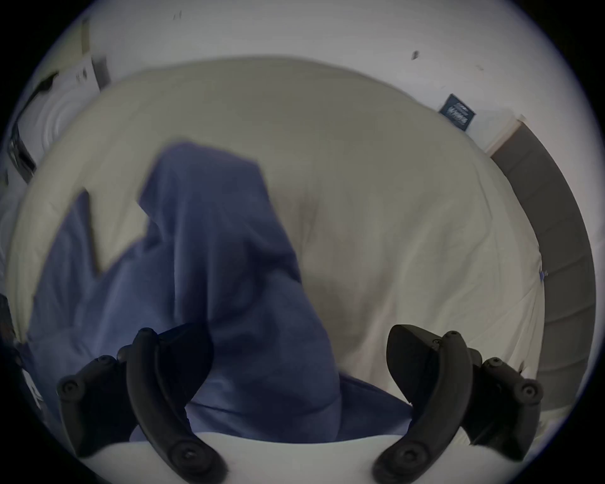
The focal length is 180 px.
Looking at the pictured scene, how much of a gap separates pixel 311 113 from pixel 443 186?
21.4cm

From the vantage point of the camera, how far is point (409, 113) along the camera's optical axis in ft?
0.995

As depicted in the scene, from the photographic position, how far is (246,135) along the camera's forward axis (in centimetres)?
16.3

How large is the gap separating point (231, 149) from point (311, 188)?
0.089 m

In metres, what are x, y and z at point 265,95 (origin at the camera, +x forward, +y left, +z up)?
(0.210, 0.057, 0.223)

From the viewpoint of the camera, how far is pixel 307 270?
0.120 meters

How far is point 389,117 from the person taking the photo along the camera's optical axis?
0.255 meters

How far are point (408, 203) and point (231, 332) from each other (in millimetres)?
192

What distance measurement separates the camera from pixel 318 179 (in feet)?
0.503

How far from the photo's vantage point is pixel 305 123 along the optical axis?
18.8cm

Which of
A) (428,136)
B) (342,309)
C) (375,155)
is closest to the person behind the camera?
(342,309)

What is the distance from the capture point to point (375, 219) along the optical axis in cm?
14.8

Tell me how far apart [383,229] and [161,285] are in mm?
165

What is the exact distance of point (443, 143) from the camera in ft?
0.904

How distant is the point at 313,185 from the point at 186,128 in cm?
17.3

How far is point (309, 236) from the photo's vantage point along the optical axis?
0.425 ft

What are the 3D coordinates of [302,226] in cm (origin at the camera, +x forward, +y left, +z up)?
(13.2, 0.1, 1.2)

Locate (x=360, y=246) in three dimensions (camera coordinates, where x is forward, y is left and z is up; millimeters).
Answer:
(134, -45, -4)

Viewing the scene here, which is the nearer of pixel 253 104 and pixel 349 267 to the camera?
pixel 349 267

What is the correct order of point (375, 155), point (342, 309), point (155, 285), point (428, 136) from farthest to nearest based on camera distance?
point (428, 136)
point (375, 155)
point (342, 309)
point (155, 285)

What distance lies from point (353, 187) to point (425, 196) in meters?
0.102

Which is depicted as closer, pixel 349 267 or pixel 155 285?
pixel 155 285

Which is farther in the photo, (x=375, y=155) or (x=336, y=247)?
(x=375, y=155)
